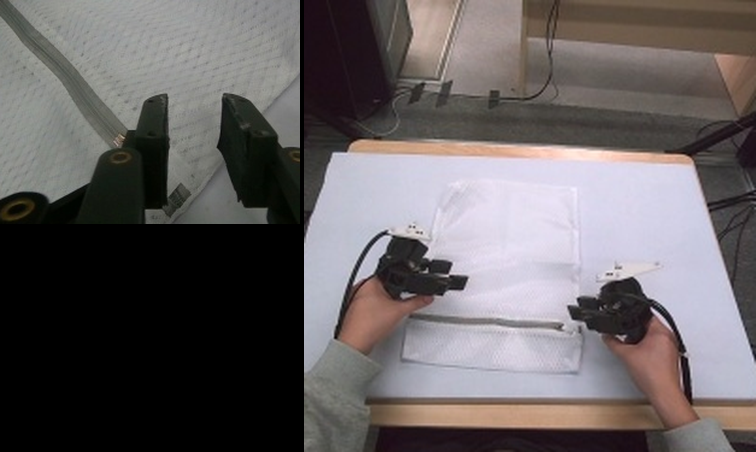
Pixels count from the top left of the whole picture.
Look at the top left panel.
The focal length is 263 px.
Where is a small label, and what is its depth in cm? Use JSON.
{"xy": [179, 196], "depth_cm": 12.5}
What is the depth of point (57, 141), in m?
0.153
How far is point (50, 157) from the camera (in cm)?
15.0
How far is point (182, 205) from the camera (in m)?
0.123
